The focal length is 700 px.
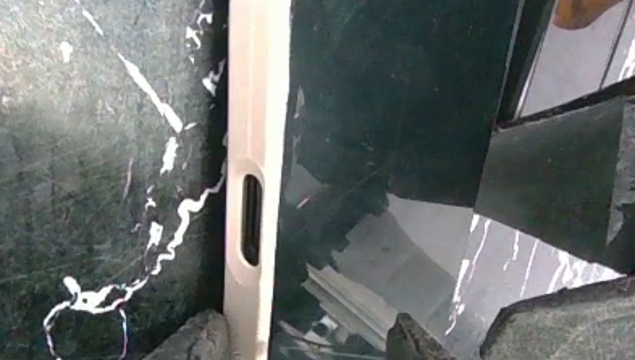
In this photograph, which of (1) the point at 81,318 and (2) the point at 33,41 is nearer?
(2) the point at 33,41

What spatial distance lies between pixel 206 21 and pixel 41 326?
0.187ft

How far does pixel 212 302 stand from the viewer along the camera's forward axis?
0.477 ft

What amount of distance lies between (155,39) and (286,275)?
0.052 meters

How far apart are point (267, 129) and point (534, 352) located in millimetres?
63

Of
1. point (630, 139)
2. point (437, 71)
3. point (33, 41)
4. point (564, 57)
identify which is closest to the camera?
point (33, 41)

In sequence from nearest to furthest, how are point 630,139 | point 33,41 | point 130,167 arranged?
1. point 33,41
2. point 130,167
3. point 630,139

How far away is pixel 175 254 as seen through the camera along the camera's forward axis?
5.17 inches

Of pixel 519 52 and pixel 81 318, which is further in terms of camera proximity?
pixel 519 52

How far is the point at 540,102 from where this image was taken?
24.8 cm

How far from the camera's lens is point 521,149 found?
191 millimetres

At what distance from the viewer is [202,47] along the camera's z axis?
0.118 metres

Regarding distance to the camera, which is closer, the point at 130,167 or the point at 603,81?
the point at 130,167

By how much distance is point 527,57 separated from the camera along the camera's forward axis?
19.8 centimetres

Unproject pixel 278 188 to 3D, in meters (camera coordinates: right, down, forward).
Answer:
(-0.007, 0.002, 0.125)

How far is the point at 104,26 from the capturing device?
103mm

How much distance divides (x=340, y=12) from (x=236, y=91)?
22 mm

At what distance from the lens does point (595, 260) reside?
0.683ft

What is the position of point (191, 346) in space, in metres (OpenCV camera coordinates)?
(-0.021, 0.028, 0.115)

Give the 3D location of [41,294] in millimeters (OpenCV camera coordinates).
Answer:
(-44, 18, 110)

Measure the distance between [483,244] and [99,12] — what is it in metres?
0.190

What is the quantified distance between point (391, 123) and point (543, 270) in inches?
8.92

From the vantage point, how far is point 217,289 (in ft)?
0.475
